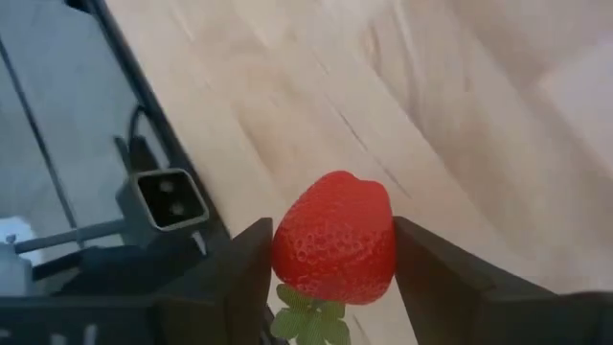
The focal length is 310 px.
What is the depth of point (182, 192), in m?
0.224
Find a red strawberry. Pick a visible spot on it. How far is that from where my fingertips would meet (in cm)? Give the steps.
Where the fingertips would meet: pixel (333, 227), depth ≈ 10.9 cm
Red strawberry: pixel (335, 240), depth ≈ 9.1 cm
Forward = object depth - fingertip depth = 9.1 - 10.9 = -1.8 cm
Right of the fingertips ≈ -0.1 cm
Down from the fingertips ≈ 0.1 cm
Total distance = √(forward² + right² + down²) = √((-1.8)² + (-0.1)² + 0.1²) = 1.8 cm
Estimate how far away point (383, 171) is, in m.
0.175
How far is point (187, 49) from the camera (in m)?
0.236
